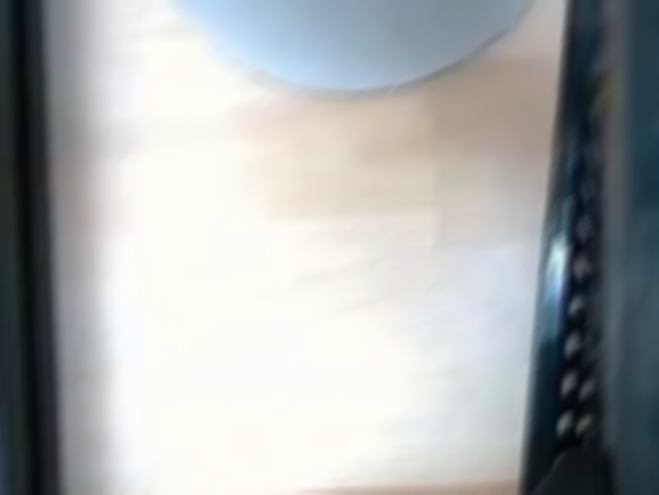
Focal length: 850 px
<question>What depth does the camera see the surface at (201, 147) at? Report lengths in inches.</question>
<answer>8.6</answer>
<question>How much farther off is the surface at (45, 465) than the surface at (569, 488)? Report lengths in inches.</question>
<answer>4.7</answer>
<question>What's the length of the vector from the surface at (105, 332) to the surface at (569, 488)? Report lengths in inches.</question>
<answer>5.9</answer>
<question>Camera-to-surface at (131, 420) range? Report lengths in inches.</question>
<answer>8.2</answer>
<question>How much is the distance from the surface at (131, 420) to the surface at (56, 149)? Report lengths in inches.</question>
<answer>2.7</answer>
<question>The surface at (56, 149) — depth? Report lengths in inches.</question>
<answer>8.9</answer>
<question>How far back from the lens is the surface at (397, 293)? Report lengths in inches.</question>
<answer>7.8</answer>
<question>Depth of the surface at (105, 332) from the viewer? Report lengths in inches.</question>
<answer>8.4</answer>
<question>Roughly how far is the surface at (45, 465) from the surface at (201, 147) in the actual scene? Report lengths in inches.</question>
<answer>3.2</answer>
